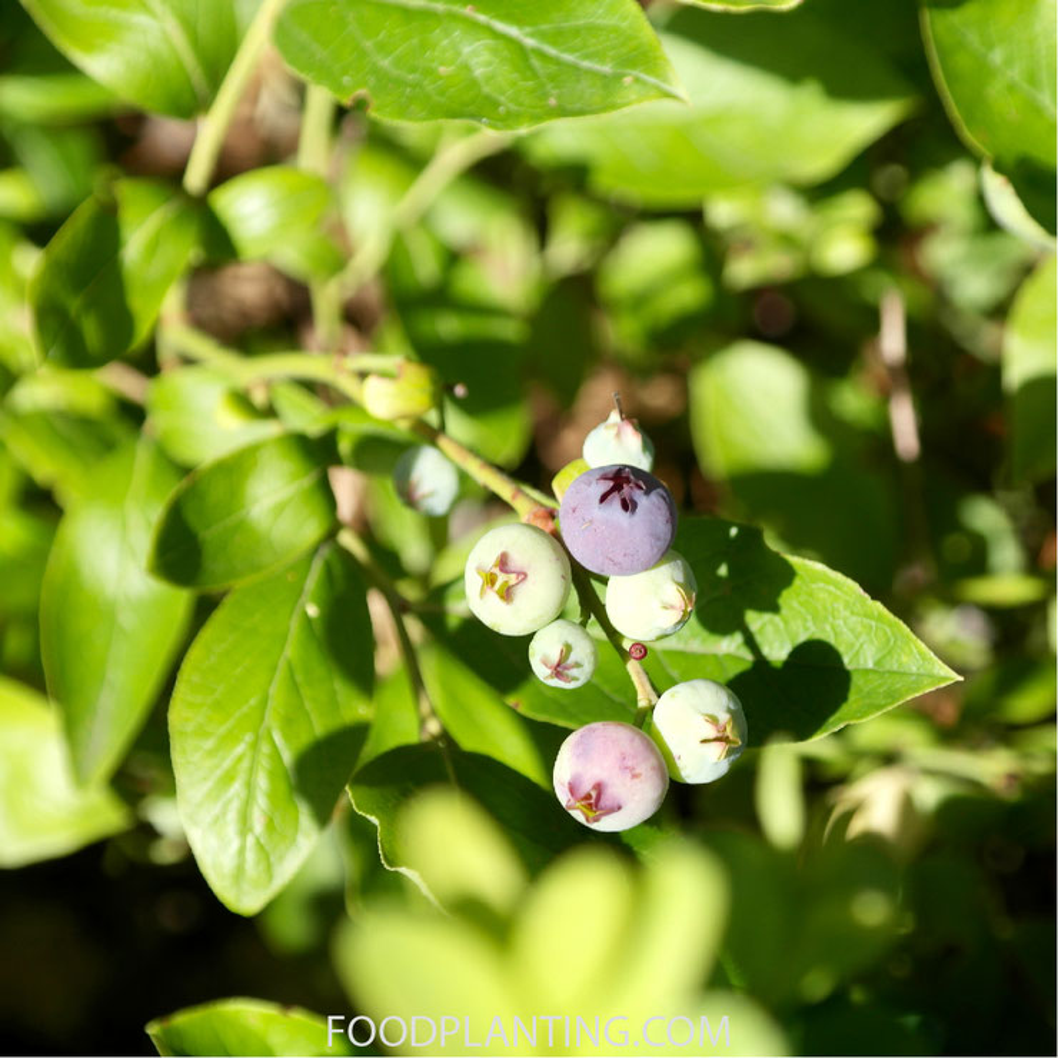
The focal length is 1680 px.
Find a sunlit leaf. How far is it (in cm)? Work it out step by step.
Pixel: (272, 722)
Endpoints: (226, 902), (323, 545)
Size in the image = √((323 - 226)² + (902 - 545)²) = 370 px
Real size ≈ 4.3 cm
Distance from the camera = focal length · real size / size in the image = 1680 · 4.3 / 370 = 19.5 cm
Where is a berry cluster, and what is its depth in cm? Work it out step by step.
Pixel: (634, 606)
Endpoints: (431, 446), (659, 807)
Size in the image = √((659 - 431)² + (807 - 446)²) = 427 px
Real size ≈ 4.2 cm
Distance from the camera = focal length · real size / size in the image = 1680 · 4.2 / 427 = 16.5 cm
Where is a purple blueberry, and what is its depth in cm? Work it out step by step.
Pixel: (618, 519)
Endpoints: (559, 512), (675, 528)
Size in the image = √((675 - 559)² + (528 - 512)²) = 117 px
Real size ≈ 1.1 cm
Distance from the camera = focal length · real size / size in the image = 1680 · 1.1 / 117 = 15.8 cm
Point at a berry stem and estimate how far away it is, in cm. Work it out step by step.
Pixel: (401, 629)
Endpoints: (346, 526), (441, 738)
Size in the image = √((441 - 346)² + (738 - 526)²) = 232 px
Real size ≈ 2.9 cm
Distance from the camera = focal length · real size / size in the image = 1680 · 2.9 / 232 = 21.0 cm
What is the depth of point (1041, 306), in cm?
23.5
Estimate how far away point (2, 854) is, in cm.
25.3
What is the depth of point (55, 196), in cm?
27.8
